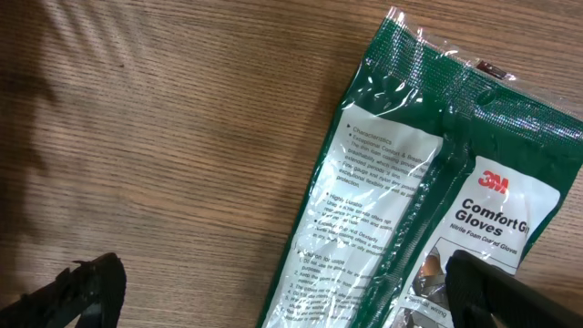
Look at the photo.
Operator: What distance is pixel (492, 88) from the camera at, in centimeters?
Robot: 15.0 cm
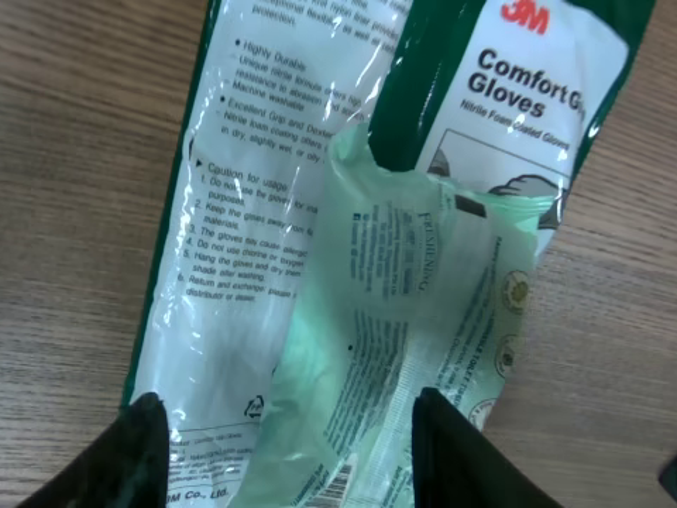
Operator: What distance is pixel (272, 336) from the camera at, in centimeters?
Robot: 14.3 cm
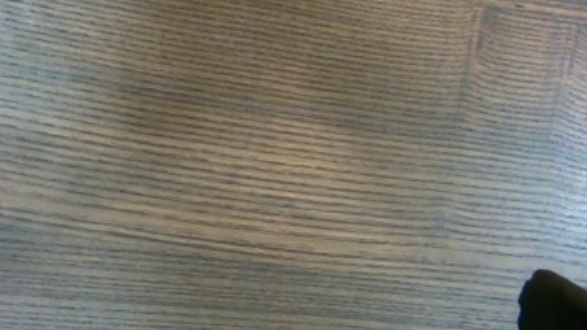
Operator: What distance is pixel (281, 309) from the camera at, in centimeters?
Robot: 18.3 cm
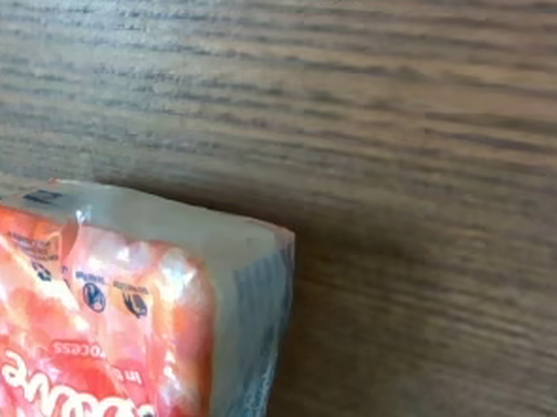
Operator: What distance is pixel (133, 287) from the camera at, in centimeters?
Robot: 8.6 cm
